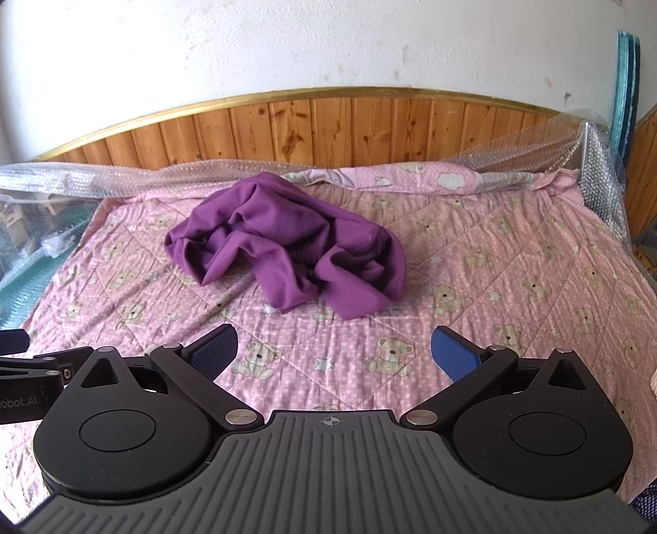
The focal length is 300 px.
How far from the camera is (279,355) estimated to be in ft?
1.271

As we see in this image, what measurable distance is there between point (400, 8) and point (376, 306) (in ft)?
1.968

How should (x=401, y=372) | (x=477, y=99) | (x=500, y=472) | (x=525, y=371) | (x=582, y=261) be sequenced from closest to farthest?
1. (x=500, y=472)
2. (x=525, y=371)
3. (x=401, y=372)
4. (x=582, y=261)
5. (x=477, y=99)

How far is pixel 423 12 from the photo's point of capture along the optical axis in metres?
0.480

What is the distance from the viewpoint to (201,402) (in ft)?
0.202

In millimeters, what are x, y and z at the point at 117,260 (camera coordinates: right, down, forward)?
(-466, 7, 551)

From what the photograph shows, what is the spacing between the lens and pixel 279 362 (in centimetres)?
37.9

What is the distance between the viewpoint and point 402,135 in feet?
2.195

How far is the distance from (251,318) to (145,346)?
177 mm

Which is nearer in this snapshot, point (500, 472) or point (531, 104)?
point (500, 472)

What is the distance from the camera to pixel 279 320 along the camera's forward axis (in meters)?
0.430

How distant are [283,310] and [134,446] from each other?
403mm

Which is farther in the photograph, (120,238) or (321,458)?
(120,238)

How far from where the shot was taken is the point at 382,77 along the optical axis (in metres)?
0.586

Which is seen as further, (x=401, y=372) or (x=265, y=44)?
(x=265, y=44)

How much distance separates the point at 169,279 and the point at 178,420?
1.709 ft

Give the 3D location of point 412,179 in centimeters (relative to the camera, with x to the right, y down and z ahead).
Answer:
(18.4, -17.8, 66.9)

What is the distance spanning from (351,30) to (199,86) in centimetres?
35.5

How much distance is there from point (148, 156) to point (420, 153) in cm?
68.5

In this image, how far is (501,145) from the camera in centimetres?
66.9

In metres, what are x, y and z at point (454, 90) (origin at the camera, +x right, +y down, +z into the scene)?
(0.289, -0.392, 0.602)

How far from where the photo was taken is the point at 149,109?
22.97 inches

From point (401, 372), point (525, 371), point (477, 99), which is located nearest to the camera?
point (525, 371)
